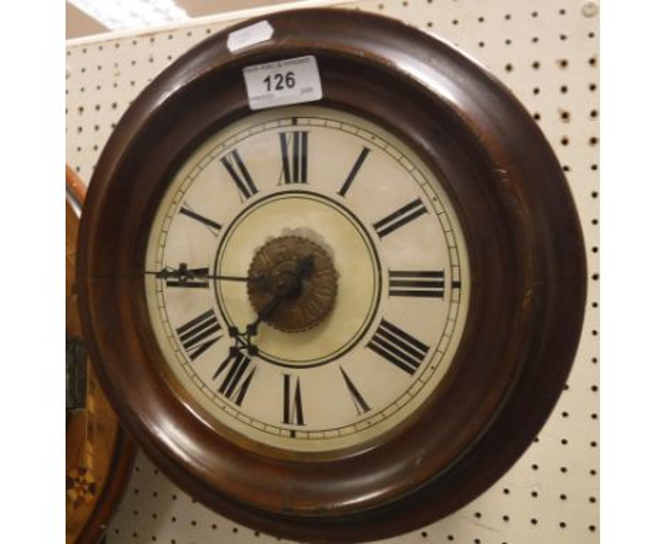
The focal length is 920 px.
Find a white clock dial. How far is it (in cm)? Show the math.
Position in the image: (325, 269)
Opposite edges: (274, 110), (339, 446)
Size in the image = sqrt((339 - 274)^2 + (446 - 110)^2) = 342 px
Real size: about 19.9 cm
Distance from the camera = focal length * real size / size in the image = 920 * 19.9 / 342 = 53.5 cm
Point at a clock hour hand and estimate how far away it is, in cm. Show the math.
Position in the image: (274, 302)
Opposite edges: (235, 349), (312, 257)
Size in the image = sqrt((312 - 235)^2 + (349 - 257)^2) = 120 px
Real size: about 6.9 cm
Distance from the camera = focal length * real size / size in the image = 920 * 6.9 / 120 = 52.9 cm
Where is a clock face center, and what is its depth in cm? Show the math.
Position in the image: (292, 284)
Opposite edges: (280, 237), (307, 329)
Size in the image = sqrt((307 - 280)^2 + (329 - 237)^2) = 96 px
Real size: about 5.6 cm
Distance from the camera = focal length * real size / size in the image = 920 * 5.6 / 96 = 53.7 cm
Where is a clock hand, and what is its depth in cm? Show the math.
Position in the image: (195, 274)
Opposite edges: (144, 271), (264, 278)
Size in the image = sqrt((264 - 144)^2 + (278 - 271)^2) = 120 px
Real size: about 7.3 cm
Distance from the camera = focal length * real size / size in the image = 920 * 7.3 / 120 = 56.0 cm
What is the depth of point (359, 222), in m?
0.526
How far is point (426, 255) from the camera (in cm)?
51.3
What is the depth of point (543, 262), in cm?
48.6
